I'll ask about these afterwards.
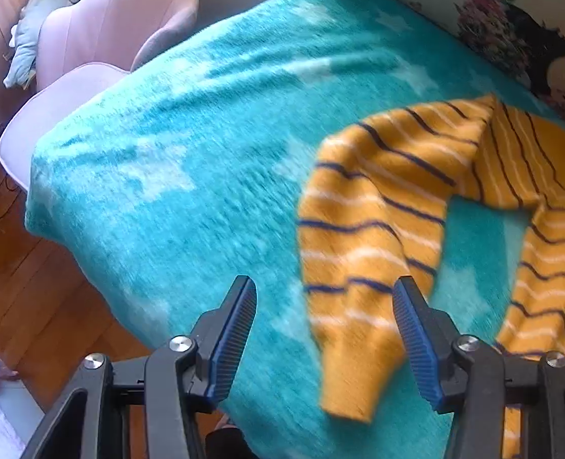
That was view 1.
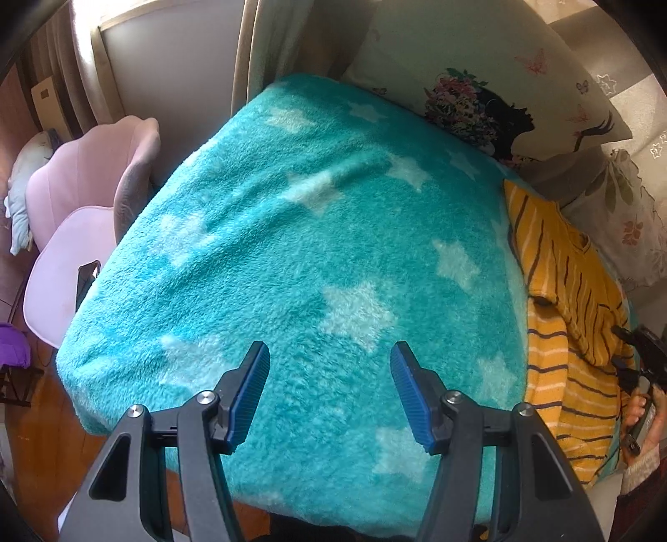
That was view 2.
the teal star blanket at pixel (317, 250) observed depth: 19.7 cm
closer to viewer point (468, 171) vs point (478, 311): point (478, 311)
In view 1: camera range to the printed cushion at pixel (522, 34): 23.2 cm
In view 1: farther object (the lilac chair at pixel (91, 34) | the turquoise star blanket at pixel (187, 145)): the lilac chair
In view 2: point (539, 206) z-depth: 29.5 cm
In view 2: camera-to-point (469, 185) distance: 28.0 cm
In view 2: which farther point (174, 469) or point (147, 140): point (147, 140)
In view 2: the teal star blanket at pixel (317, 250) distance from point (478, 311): 15.8 cm
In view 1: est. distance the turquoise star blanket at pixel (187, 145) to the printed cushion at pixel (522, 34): 39.0 cm
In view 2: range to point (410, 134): 29.2 cm
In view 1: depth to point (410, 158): 21.9 cm
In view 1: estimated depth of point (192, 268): 19.6 cm
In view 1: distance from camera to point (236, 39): 27.5 cm
